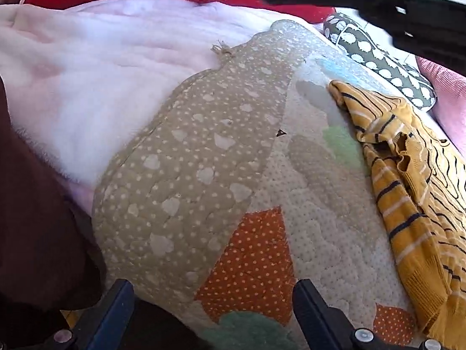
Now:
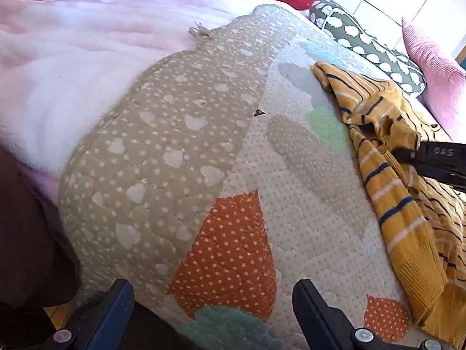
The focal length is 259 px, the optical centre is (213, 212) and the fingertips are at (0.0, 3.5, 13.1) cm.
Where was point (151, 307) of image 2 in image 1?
[175, 312]
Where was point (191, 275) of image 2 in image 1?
[219, 282]
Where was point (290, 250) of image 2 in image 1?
[309, 261]
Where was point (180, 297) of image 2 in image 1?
[206, 303]
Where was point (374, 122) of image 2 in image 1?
[387, 139]
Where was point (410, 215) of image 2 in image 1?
[417, 230]
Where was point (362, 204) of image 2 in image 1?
[373, 219]
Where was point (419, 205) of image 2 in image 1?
[426, 221]
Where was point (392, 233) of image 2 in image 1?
[401, 246]
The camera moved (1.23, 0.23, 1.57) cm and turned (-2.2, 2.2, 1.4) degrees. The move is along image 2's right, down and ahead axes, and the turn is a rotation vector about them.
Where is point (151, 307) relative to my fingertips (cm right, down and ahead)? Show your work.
Match in image 1: (175, 312)
Lens distortion: too large to triangulate
Depth by eye ≈ 19.9 cm
Right of the camera ≈ -5.1 cm
Down from the camera ≈ 7.7 cm
From the fingertips = (right, down, depth) - fingertips = (-5.1, 7.7, 19.9) - (0.0, 3.5, 13.1) = (-5.1, 4.2, 6.8) cm
Would the fingertips close on that exact spot? no
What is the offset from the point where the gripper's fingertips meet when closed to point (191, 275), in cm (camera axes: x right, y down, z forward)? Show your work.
Match in image 1: (219, 282)
Lens distortion: small
Corrected for the turn = (219, 282) rotated by (2.2, -2.2, -1.4) degrees = (211, 271)
Shift in x = 211 - 191 = 20 px
Pixels from centre = 211 - 213 = -2 px
Depth = (focal length · move right - pixels from centre · move ahead) / shift = (259 · 1.23 - (-2) · 1.57) / 20 = (318.57 - (-3.14)) / 20 = 321.71 / 20 = 16.1 cm
Right of the camera = (x - centre x) · depth / focal length = (191 - 213) · 16.1 / 259 = -1.4 cm
Down from the camera = (y - centre y) · depth / focal length = (275 - 212) · 16.1 / 259 = 3.9 cm
From the fingertips = (right, down, depth) - fingertips = (-1.4, 3.9, 16.1) - (0.0, 3.5, 13.1) = (-1.4, 0.4, 3.0) cm
Would the fingertips close on that exact spot? no
